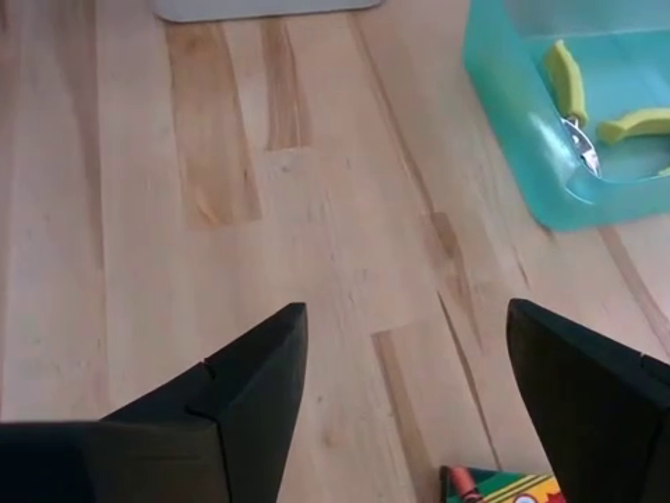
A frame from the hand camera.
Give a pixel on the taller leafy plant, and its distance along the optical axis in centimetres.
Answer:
There isn't a taller leafy plant in this view.
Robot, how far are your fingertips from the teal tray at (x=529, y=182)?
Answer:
20.3 cm
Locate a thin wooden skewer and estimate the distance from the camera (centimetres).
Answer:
I can't find the thin wooden skewer in this picture.
